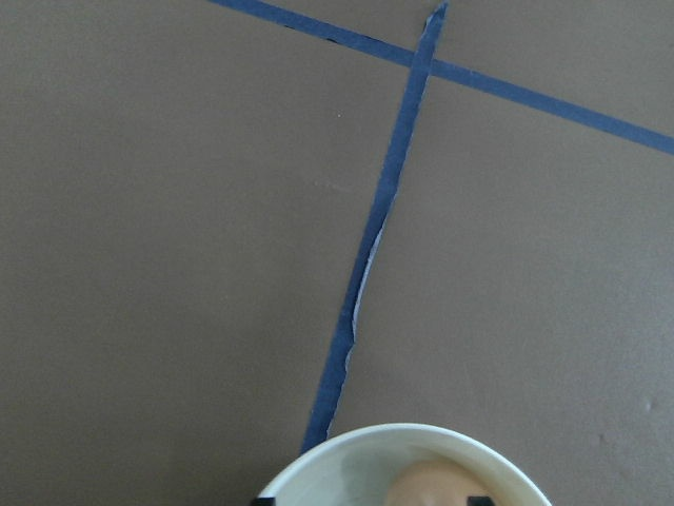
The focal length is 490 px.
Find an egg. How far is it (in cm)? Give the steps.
Location: (432, 486)
Endpoints: (394, 482), (480, 482)
Size in the image = 480 − 394 = 86 px
True size ≈ 3.5 cm
Distance from the camera = focal length × true size ÷ size in the image = 490 × 3.5 ÷ 86 = 19.9 cm
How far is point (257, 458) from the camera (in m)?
0.20
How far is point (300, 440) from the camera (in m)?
0.21
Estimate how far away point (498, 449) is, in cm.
21.4
